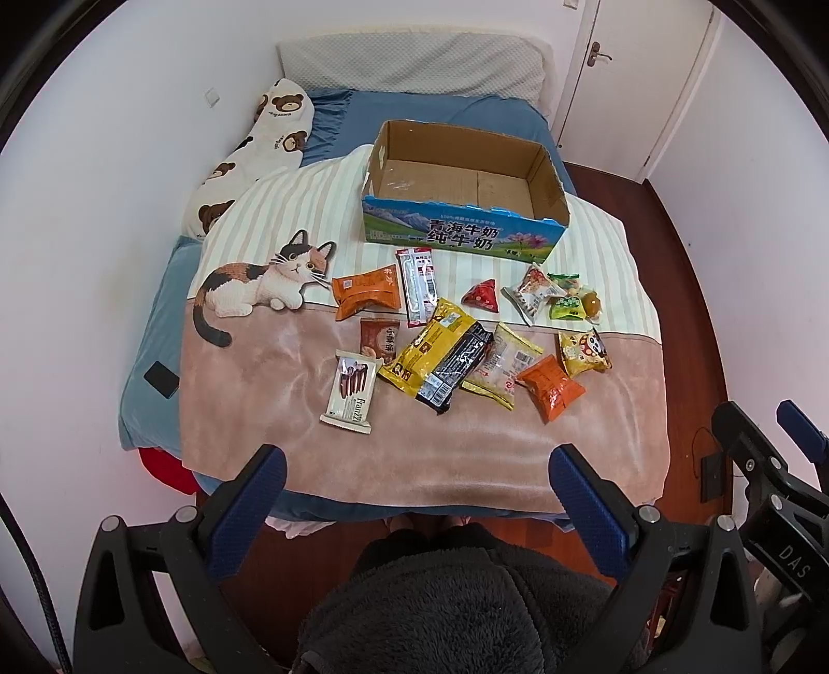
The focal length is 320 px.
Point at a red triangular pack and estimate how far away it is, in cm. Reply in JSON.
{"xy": [483, 297], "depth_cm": 52.7}
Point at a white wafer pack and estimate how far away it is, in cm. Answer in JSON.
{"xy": [350, 385], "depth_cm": 49.3}
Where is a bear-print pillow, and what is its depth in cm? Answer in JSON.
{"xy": [259, 151], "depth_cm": 111.9}
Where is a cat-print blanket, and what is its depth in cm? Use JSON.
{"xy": [290, 394], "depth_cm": 49.7}
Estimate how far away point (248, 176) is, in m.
1.055
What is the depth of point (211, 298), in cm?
51.6
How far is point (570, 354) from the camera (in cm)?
51.1
